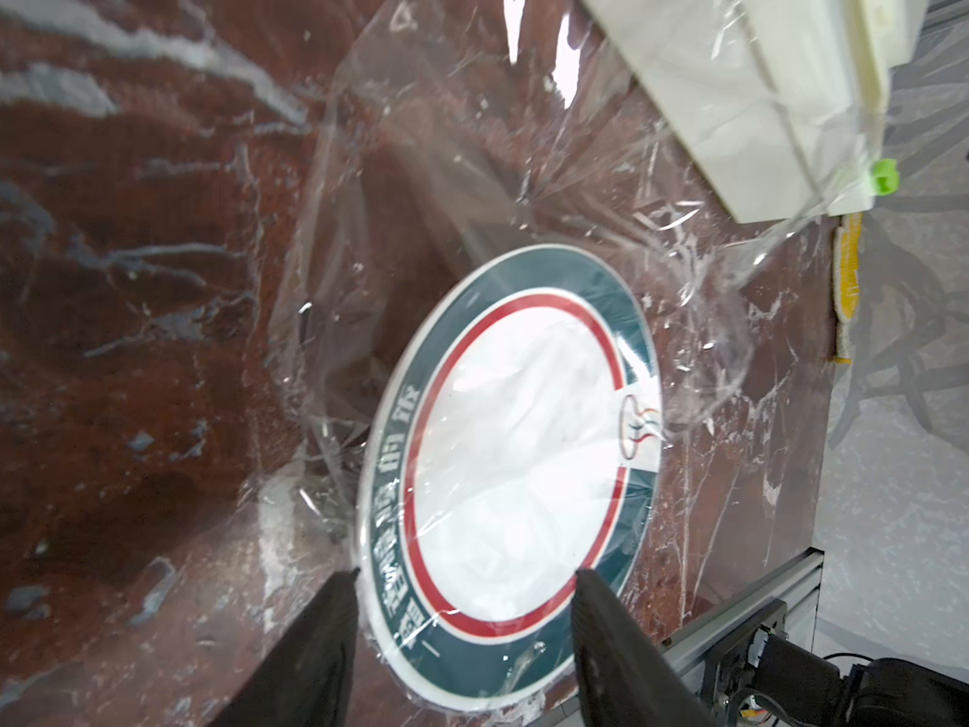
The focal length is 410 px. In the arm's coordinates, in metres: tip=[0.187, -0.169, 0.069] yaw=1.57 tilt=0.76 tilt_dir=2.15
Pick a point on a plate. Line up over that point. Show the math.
Plate: pixel (513, 480)
Going straight down, the gripper lands at: (379, 524)
Gap right in the image ≈ 0.068 m
Gap up in the image ≈ -0.004 m
Image right, in the arm's axes = (cos(yaw), sin(yaw)) = (cos(1.57), sin(1.57)) = (0.001, 1.000)
Image up, in the arm's axes = (-sin(yaw), cos(yaw)) = (-1.000, 0.001)
Move = gap right × image right + gap up × image up = 0.068 × (0.001, 1.000) + (-0.004) × (-1.000, 0.001) = (0.004, 0.068) m
Goal = tip + move = (0.187, -0.169) + (0.004, 0.068) = (0.191, -0.101) m
Length of the move = √(0.004² + 0.068²) = 0.068 m
Lined up before the move (within 0.02 m)? 0.068 ≥ 0.02, so no
